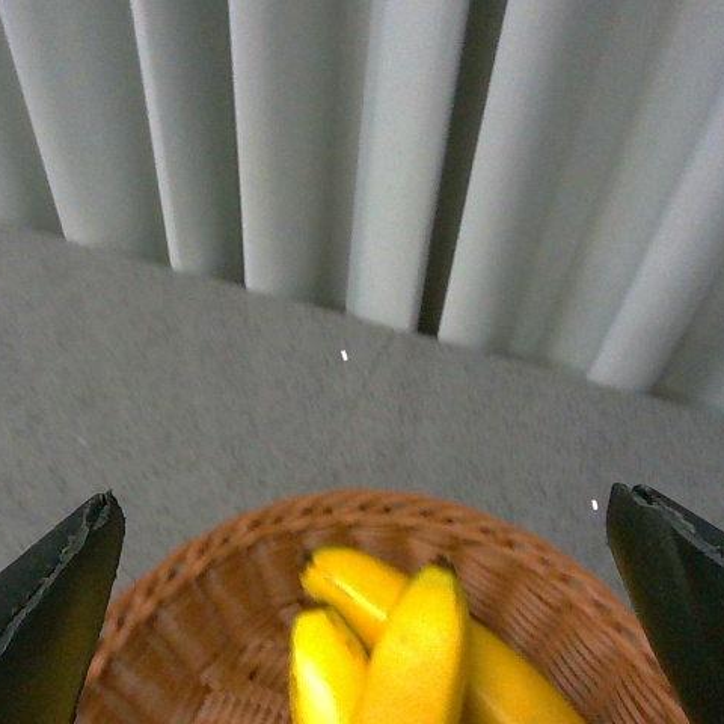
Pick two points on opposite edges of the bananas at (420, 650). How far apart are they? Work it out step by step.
True size ~ 3.3 cm
Endpoints: (379, 639), (468, 663)
Size in the image = sqrt((468 - 379)**2 + (663 - 639)**2) = 92 px
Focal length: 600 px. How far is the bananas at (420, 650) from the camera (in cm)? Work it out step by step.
Distance = focal length * true size / size in the image = 600 * 3.3 / 92 = 21.5 cm
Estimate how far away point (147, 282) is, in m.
0.53
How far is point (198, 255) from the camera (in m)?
0.53
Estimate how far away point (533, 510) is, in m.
0.36
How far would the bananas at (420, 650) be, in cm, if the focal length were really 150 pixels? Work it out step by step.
Distance = focal length * true size / size in the image = 150 * 3.3 / 92 = 5.4 cm
